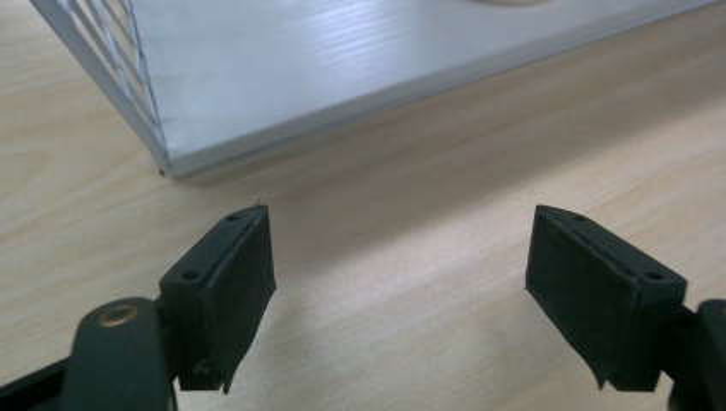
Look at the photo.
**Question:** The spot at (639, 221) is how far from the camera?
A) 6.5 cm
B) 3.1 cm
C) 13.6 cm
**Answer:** C) 13.6 cm

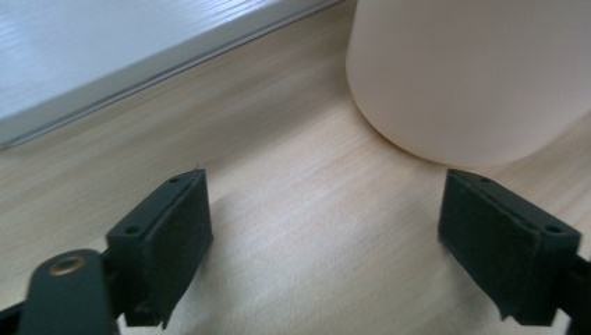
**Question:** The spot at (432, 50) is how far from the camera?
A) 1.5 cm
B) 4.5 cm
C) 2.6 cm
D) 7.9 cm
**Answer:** D) 7.9 cm

